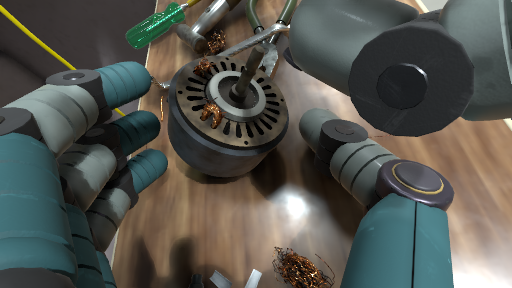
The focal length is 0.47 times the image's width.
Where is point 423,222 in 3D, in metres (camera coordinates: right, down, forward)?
(0.069, 0.033, 0.103)

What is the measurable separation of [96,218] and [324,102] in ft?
0.668

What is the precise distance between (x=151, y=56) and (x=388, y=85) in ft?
1.122

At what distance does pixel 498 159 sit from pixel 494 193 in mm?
27

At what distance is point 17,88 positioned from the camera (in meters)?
0.516

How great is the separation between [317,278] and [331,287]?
0.66 inches

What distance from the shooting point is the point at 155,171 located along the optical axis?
201 millimetres

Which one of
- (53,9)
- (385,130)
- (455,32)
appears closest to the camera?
(455,32)

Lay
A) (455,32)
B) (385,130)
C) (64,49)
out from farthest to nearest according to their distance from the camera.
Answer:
(64,49), (385,130), (455,32)

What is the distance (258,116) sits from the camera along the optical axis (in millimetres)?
182

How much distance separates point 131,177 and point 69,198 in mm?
64

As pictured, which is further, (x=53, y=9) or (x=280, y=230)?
(x=53, y=9)

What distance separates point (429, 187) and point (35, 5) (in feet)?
2.040

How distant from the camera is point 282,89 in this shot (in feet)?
0.852

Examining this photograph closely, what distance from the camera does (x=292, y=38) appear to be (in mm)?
89

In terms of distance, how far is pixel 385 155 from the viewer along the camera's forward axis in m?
0.147

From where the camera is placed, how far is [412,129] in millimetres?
72

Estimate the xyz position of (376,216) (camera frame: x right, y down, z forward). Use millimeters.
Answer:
(54, 33, 112)

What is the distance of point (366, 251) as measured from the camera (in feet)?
0.322

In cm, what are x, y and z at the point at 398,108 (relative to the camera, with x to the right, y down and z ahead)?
(4.1, -1.0, 7.1)

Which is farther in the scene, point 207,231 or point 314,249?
point 207,231

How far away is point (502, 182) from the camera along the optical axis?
174 millimetres

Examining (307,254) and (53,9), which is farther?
(53,9)
